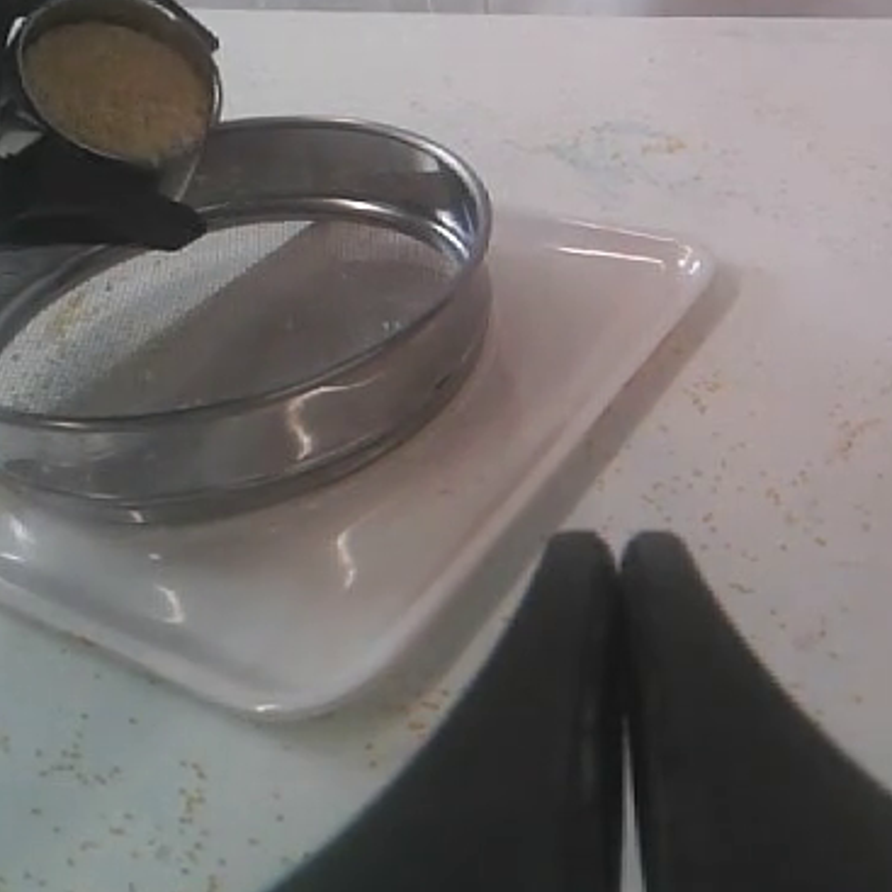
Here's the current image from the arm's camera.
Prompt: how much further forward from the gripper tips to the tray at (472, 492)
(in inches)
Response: To be level with the tray at (472, 492), the gripper must still advance 9.6 in.

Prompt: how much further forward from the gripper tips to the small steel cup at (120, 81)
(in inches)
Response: To be level with the small steel cup at (120, 81), the gripper must still advance 10.4 in.

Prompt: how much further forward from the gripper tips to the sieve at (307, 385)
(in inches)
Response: To be level with the sieve at (307, 385), the gripper must still advance 9.1 in.

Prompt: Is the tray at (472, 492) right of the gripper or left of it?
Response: In this image, the tray at (472, 492) sits on the gripper's left.

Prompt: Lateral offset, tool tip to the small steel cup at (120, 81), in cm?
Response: The TCP must translate sideways to align with the small steel cup at (120, 81), by 14.0 cm to the left.

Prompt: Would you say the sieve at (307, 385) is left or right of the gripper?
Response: In the photo, the sieve at (307, 385) is found to the left of the gripper.

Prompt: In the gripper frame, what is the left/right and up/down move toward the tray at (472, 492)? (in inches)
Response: To line the gripper up with the tray at (472, 492) in its own frame, it should move 1.5 in to the left and 4.7 in down.

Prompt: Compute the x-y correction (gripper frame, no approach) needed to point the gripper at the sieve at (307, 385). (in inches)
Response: The in-plane displacement from the gripper axis to the sieve at (307, 385) amounts to 3.4 in to the left and 3.0 in down.

